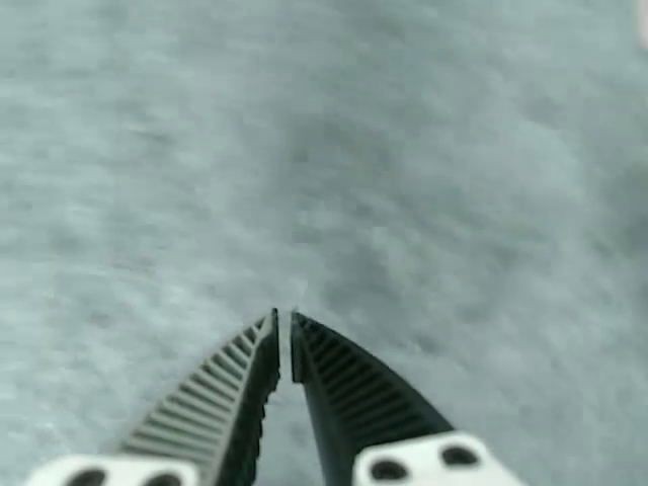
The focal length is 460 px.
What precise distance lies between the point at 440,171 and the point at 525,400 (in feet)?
0.323

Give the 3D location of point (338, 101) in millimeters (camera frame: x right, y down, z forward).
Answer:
(8, -42, 143)

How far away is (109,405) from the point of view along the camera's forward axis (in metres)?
0.176

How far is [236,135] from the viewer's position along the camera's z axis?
0.149 m

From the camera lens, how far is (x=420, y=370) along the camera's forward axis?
0.572 ft

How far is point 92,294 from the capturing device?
0.166 meters

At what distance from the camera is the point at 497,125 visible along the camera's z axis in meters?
0.144

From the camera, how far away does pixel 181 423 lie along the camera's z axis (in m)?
0.084

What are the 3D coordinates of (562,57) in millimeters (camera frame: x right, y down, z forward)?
(72, -52, 134)

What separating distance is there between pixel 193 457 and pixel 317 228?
9.4 centimetres

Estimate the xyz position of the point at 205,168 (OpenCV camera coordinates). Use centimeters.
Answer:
(-3.6, -2.3, 15.2)

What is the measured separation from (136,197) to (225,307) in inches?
1.93

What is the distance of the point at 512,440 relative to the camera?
0.183 meters

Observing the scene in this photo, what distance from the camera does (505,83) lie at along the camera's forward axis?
5.45 inches

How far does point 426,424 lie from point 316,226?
8.7 cm

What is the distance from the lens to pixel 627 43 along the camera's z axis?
5.15 inches

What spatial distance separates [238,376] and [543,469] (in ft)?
0.507
